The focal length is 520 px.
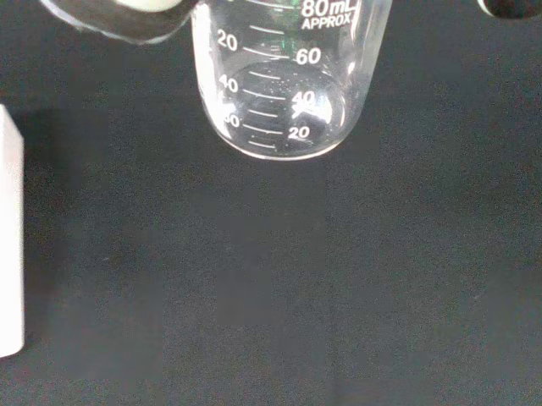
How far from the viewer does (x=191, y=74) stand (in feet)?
1.77

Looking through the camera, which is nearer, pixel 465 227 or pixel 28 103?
pixel 465 227

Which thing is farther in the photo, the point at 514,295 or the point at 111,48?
the point at 111,48

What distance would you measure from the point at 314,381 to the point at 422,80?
1.058 ft

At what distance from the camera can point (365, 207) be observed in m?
0.46

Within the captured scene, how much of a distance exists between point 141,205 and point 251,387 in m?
0.19

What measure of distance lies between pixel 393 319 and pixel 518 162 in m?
0.20

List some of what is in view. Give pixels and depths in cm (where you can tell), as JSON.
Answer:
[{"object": "beaker", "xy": [287, 85]}, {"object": "white strip", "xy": [9, 229], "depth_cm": 42.4}]

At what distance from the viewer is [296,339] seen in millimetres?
400

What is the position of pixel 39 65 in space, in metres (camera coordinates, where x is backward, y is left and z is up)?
(-0.543, 0.243, 0.144)

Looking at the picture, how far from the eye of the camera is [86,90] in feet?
1.73

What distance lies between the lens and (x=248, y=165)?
480 mm

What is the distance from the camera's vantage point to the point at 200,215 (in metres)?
0.45

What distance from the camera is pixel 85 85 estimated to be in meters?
0.53

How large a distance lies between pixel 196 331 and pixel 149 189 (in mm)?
140

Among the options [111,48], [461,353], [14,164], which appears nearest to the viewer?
[461,353]

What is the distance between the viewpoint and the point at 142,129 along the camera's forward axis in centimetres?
50.3

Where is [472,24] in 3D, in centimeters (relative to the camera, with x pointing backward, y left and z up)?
(-57.4, -21.8, 19.7)
